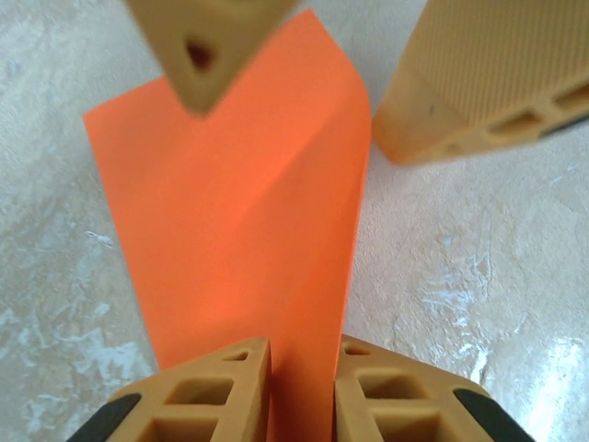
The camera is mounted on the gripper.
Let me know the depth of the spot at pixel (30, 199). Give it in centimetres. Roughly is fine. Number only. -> 13
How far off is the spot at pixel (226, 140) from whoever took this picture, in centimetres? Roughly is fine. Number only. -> 14
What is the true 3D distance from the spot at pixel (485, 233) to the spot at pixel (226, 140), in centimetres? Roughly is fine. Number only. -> 10
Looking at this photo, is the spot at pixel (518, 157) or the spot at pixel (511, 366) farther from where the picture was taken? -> spot at pixel (518, 157)
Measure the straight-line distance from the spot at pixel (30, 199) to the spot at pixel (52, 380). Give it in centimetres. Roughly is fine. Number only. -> 7
